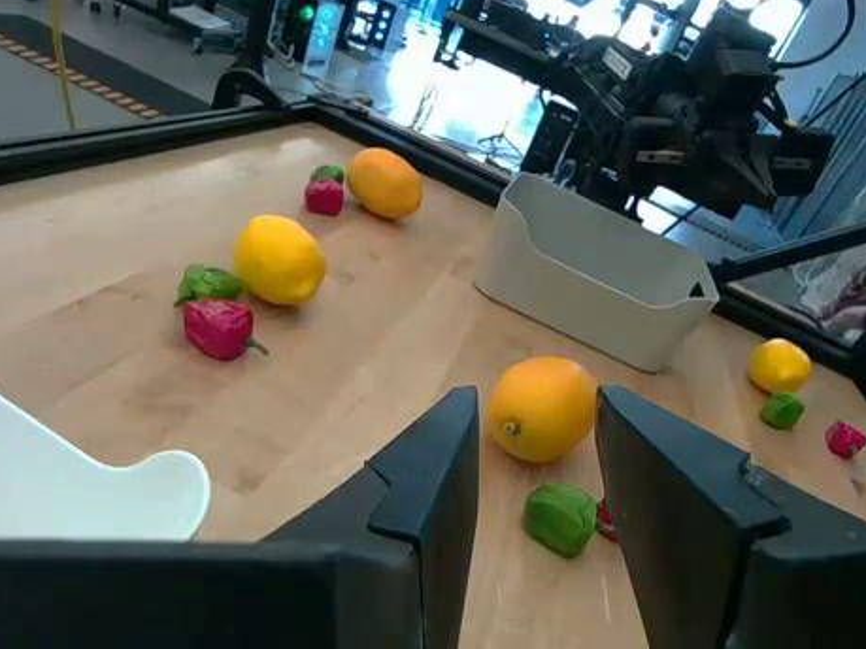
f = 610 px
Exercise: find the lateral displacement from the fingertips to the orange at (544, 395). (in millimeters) Right 23 mm
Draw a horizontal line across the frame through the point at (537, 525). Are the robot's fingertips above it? Yes
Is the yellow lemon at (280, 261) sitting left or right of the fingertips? Left
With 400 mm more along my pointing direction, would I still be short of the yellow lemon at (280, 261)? No
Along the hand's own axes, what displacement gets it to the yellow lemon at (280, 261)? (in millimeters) Left 128 mm, down 36 mm, forward 250 mm
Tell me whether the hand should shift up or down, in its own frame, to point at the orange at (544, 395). Down
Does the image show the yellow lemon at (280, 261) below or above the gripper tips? Above
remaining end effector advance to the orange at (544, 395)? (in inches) 7.7 in
